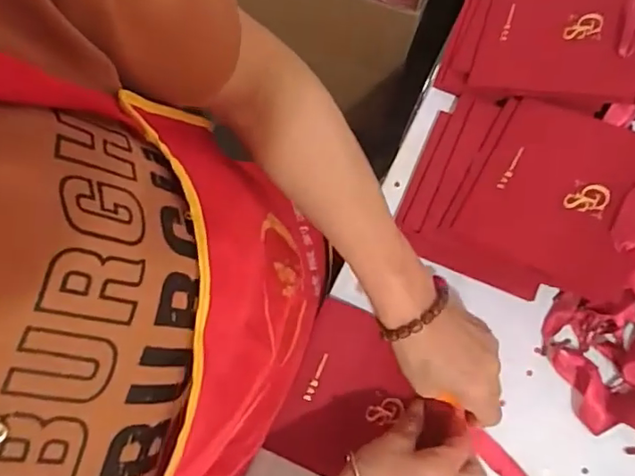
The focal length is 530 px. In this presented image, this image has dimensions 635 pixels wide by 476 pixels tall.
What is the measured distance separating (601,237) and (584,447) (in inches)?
7.23

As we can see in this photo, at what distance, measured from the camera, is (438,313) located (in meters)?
0.366

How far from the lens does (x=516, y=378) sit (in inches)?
18.18

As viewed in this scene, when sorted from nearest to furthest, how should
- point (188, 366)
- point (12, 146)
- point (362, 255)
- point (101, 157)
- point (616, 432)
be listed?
1. point (12, 146)
2. point (101, 157)
3. point (188, 366)
4. point (362, 255)
5. point (616, 432)

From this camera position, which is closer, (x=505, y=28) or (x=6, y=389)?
(x=6, y=389)

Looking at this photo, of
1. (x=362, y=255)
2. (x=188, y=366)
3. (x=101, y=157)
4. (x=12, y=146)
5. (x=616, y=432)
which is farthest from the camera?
(x=616, y=432)

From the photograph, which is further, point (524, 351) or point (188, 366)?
point (524, 351)

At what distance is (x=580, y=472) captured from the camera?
17.38 inches

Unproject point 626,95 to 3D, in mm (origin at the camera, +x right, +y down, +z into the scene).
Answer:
(254, -117, 417)

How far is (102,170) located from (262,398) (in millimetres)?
263

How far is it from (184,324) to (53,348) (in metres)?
0.045

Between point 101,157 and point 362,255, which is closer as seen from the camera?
point 101,157

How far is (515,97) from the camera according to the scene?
0.467 metres

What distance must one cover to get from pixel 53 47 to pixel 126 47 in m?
0.044

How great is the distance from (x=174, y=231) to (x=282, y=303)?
16.7 centimetres

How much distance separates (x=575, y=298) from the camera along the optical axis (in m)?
0.445

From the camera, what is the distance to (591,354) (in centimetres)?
45.2

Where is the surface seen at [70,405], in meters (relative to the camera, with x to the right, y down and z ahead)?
(-0.081, 0.055, 0.180)

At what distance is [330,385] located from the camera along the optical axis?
0.463m

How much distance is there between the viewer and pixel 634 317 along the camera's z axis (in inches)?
17.39

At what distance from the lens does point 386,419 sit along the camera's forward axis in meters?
0.449

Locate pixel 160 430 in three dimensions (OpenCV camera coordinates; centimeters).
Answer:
(-6.0, 7.4, 20.8)

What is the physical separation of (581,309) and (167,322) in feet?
1.226
